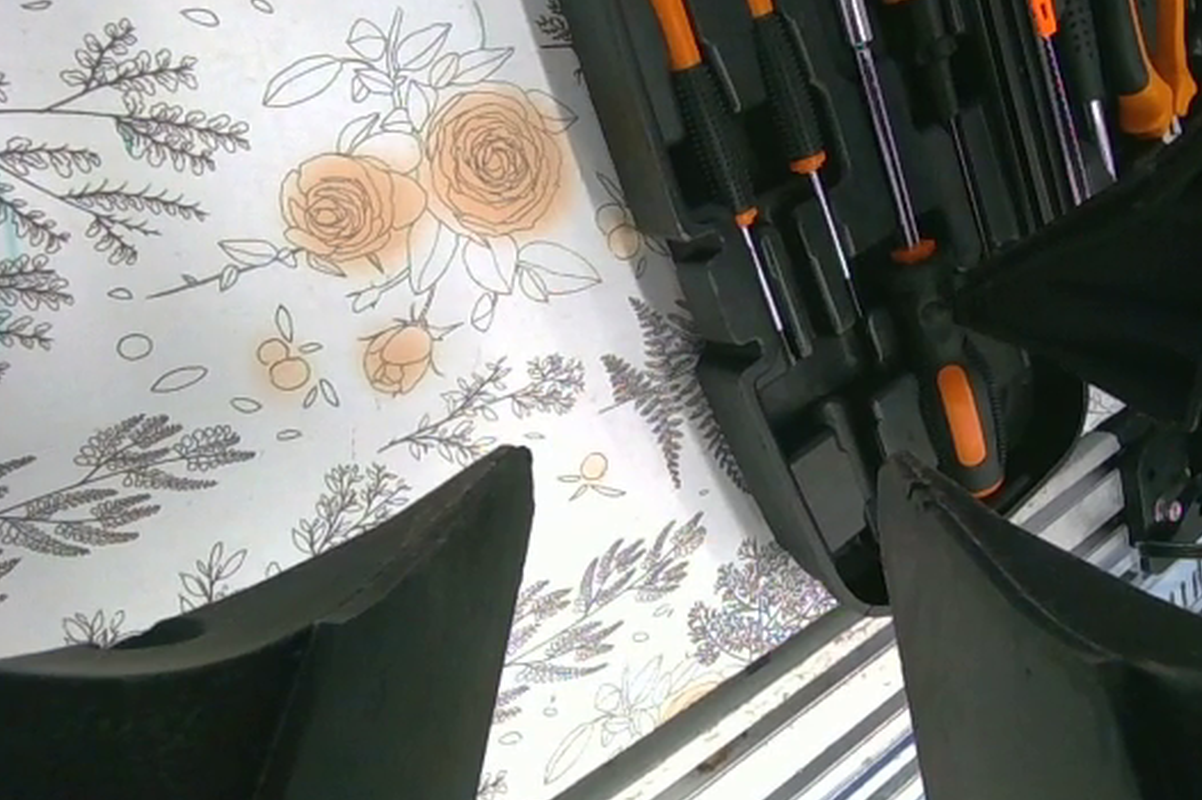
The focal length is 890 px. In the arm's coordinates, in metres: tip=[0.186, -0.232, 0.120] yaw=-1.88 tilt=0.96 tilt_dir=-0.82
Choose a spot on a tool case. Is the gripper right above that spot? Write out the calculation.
Tool case: pixel (821, 398)
Spot straight below the gripper: (472, 397)
Gap right in the picture ≈ 0.109 m
Gap up in the picture ≈ -0.006 m
Picture right, in the arm's axes = (cos(yaw), sin(yaw)) = (cos(-1.88), sin(-1.88)) = (-0.304, -0.953)
Picture up, in the arm's axes = (-sin(yaw), cos(yaw)) = (0.953, -0.304)
Move = gap right × picture right + gap up × picture up = 0.109 × (-0.304, -0.953) + (-0.006) × (0.953, -0.304) = (-0.039, -0.102) m
New position = tip + move = (0.186, -0.232) + (-0.039, -0.102) = (0.147, -0.334) m
Length of the move = √((-0.039)² + (-0.102)²) = 0.109 m
Lined up (within 0.02 m)? 0.109 ≥ 0.02, so no
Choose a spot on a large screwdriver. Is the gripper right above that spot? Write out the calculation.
Large screwdriver: pixel (958, 401)
Spot straight below the gripper: (472, 397)
Gap right in the picture ≈ 0.154 m
Gap up in the picture ≈ -0.008 m
Picture right, in the arm's axes = (cos(yaw), sin(yaw)) = (cos(-1.88), sin(-1.88)) = (-0.304, -0.953)
Picture up, in the arm's axes = (-sin(yaw), cos(yaw)) = (0.953, -0.304)
Move = gap right × picture right + gap up × picture up = 0.154 × (-0.304, -0.953) + (-0.008) × (0.953, -0.304) = (-0.054, -0.144) m
New position = tip + move = (0.186, -0.232) + (-0.054, -0.144) = (0.132, -0.376) m
Length of the move = √((-0.054)² + (-0.144)²) = 0.154 m
Lined up (within 0.02 m)? 0.154 ≥ 0.02, so no
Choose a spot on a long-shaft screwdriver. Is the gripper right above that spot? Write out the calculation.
Long-shaft screwdriver: pixel (720, 147)
Spot straight below the gripper: (472, 397)
Gap right in the picture ≈ 0.059 m
Gap up in the picture ≈ 0.067 m
Picture right, in the arm's axes = (cos(yaw), sin(yaw)) = (cos(-1.88), sin(-1.88)) = (-0.304, -0.953)
Picture up, in the arm's axes = (-sin(yaw), cos(yaw)) = (0.953, -0.304)
Move = gap right × picture right + gap up × picture up = 0.059 × (-0.304, -0.953) + 0.067 × (0.953, -0.304) = (0.046, -0.077) m
New position = tip + move = (0.186, -0.232) + (0.046, -0.077) = (0.232, -0.309) m
Length of the move = √(0.046² + (-0.077)²) = 0.090 m
Lined up (within 0.02 m)? 0.090 ≥ 0.02, so no
